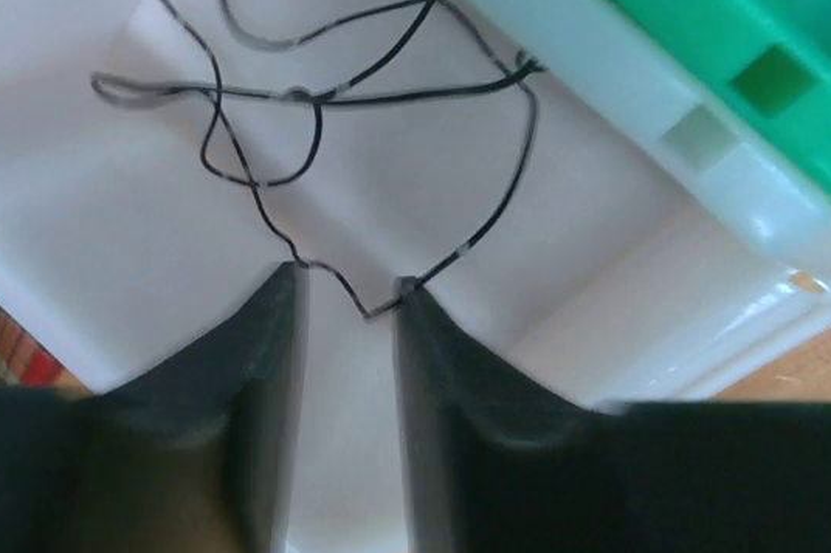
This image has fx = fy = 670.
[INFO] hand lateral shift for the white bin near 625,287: 6.4 cm right
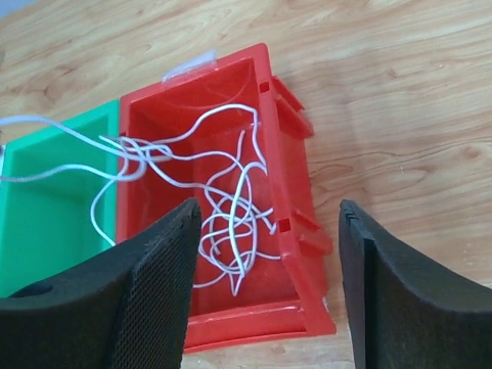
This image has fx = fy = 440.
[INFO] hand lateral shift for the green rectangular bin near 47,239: 19.4 cm left
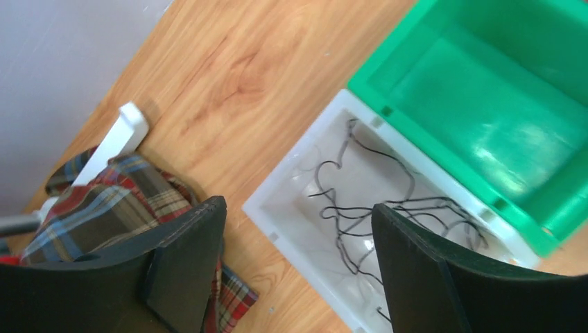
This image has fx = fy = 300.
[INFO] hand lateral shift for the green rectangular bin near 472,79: 14.6 cm right
